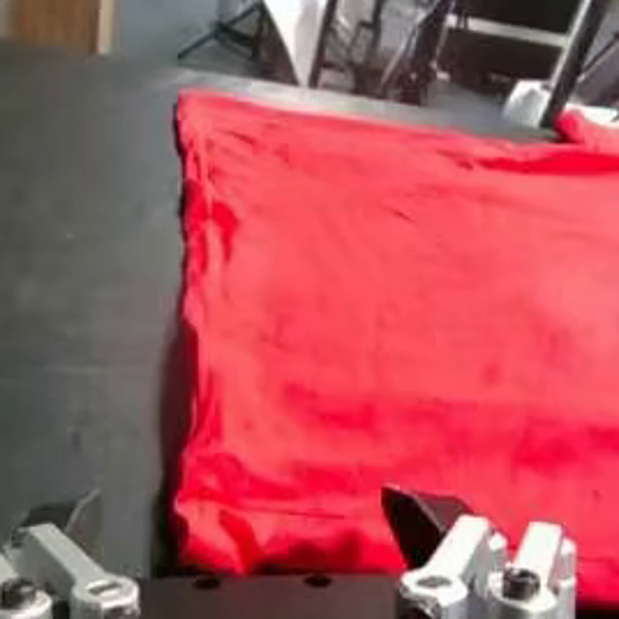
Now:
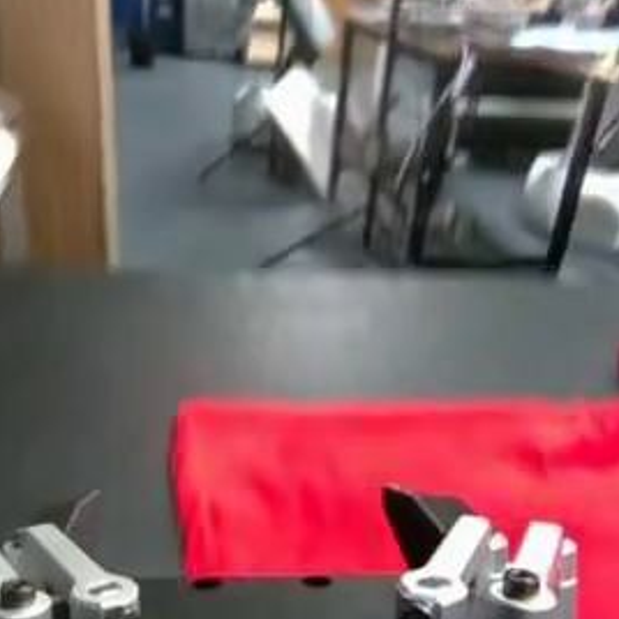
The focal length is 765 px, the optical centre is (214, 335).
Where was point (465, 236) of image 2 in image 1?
hidden
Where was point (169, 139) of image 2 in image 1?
[149, 14]
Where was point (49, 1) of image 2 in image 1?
out of view
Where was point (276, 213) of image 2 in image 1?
hidden
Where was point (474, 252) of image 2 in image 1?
hidden
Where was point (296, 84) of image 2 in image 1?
out of view
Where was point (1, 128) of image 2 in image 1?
out of view
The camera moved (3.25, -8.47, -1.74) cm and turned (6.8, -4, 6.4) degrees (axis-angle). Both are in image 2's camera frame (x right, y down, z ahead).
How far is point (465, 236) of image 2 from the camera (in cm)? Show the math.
In image 1: hidden, so can't triangulate
Estimated depth ≈ 287.3 cm
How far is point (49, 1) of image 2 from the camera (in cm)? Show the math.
In image 1: out of view, so can't triangulate
Estimated depth ≈ 104.0 cm
